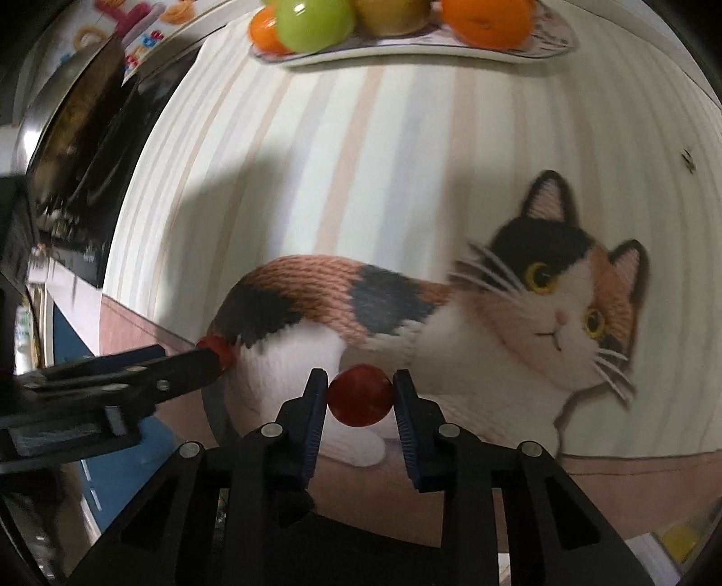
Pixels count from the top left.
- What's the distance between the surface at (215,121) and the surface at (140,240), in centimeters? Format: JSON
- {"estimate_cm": 13.7}
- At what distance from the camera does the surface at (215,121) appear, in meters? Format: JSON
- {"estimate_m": 0.190}
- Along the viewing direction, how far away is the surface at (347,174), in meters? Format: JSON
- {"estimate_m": 0.147}
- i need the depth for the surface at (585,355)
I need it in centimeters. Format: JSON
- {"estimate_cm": 10.5}
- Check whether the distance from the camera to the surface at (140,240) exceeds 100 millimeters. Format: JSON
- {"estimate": true}
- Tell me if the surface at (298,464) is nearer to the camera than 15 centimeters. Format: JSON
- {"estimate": true}
